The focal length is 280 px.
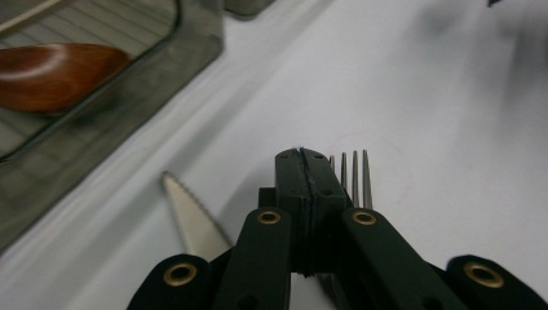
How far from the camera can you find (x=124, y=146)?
123 mm

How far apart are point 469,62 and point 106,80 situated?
0.647ft

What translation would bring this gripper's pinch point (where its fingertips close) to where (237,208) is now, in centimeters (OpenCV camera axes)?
(-2.5, 1.4, 0.1)

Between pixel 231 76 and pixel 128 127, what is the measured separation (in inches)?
2.28

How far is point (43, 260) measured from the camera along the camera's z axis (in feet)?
0.324

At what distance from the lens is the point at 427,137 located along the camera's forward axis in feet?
0.460

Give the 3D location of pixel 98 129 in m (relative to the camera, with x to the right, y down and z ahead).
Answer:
(-0.067, -0.010, 0.107)

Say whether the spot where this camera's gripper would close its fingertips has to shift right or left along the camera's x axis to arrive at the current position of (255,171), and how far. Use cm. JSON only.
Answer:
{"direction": "left", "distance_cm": 1.8}

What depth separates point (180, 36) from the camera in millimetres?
122

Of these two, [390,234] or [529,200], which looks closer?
[390,234]

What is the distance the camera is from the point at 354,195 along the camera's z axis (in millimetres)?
112

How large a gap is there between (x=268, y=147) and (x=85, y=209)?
0.255 feet

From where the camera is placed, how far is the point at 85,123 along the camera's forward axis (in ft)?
0.330

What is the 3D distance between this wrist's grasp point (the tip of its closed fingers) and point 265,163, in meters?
0.018

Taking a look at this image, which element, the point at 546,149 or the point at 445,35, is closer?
the point at 546,149

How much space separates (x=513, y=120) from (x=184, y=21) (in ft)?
0.575

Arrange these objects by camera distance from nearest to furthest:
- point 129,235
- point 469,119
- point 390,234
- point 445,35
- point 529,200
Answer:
point 390,234, point 129,235, point 529,200, point 469,119, point 445,35

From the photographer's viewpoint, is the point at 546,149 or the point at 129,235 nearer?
the point at 129,235

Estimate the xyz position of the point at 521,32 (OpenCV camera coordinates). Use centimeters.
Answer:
(16.9, -8.4, 19.1)

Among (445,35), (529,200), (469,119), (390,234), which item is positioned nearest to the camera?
(390,234)

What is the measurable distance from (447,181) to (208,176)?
0.108 m

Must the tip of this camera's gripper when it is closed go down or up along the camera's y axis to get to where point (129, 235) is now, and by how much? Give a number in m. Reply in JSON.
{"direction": "down", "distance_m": 0.023}

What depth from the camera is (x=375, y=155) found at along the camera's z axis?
0.132 m

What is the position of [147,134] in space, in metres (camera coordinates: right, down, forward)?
(-0.057, -0.009, 0.127)

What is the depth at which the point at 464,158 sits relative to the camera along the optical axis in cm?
13.5

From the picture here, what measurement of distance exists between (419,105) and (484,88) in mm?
46

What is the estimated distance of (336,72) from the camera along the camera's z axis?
158 mm
